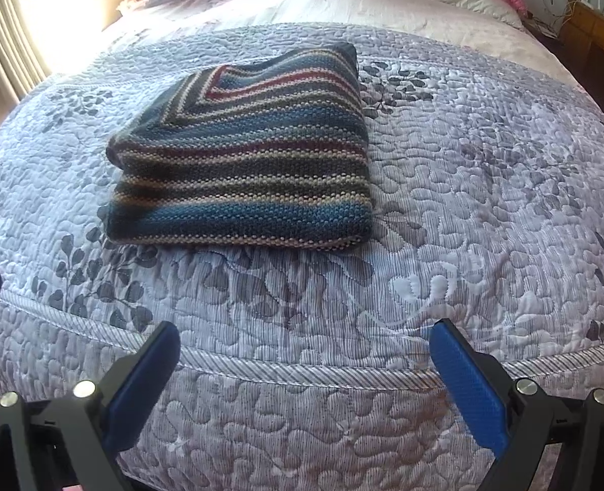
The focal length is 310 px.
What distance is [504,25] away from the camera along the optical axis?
0.641 metres

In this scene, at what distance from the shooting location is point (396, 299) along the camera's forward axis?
235mm

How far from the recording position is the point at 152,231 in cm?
25.7

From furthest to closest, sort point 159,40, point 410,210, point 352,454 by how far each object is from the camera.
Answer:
point 159,40, point 410,210, point 352,454

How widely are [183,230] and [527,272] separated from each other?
1.031ft

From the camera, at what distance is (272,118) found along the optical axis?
0.282m

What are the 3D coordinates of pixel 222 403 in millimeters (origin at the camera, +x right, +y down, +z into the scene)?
(-60, 120, 208)

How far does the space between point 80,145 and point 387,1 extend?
32.82 inches

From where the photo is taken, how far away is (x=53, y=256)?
0.275 metres

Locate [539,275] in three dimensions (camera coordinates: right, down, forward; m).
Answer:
(0.223, 0.031, 0.230)

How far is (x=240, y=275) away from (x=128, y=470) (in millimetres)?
208

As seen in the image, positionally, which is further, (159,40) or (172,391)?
(159,40)

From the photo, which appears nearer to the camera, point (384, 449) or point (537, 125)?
point (384, 449)

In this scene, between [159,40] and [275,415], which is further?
[159,40]

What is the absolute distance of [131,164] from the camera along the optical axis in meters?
0.262

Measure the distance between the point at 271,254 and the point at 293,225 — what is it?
3.9 centimetres

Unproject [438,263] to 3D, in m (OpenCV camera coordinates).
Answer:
(0.115, 0.016, 0.245)

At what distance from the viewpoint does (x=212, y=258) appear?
27.0 centimetres

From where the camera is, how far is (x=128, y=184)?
10.19 inches

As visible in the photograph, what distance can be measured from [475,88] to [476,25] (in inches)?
18.45

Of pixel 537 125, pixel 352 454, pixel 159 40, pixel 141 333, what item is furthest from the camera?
pixel 159 40

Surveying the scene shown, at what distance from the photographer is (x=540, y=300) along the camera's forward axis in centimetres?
21.8

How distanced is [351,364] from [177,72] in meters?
0.548
